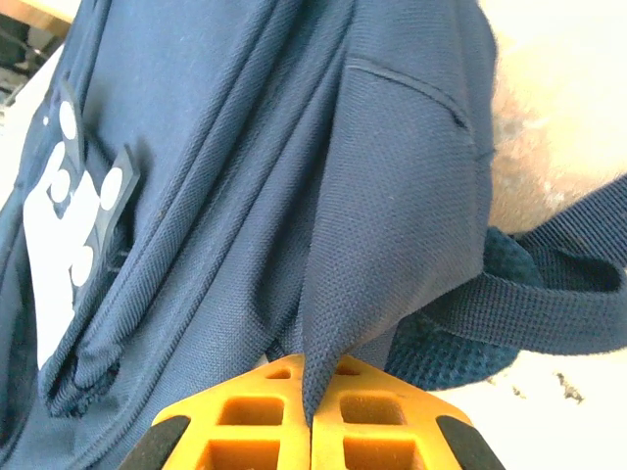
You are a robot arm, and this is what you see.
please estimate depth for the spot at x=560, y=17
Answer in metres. ~0.139m.
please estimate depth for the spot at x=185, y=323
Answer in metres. ~0.116m.
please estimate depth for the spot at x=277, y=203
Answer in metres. ~0.103m.
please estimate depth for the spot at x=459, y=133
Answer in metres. ~0.080m.
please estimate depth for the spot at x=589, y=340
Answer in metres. ~0.105m.
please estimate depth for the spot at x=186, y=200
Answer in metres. ~0.112m.
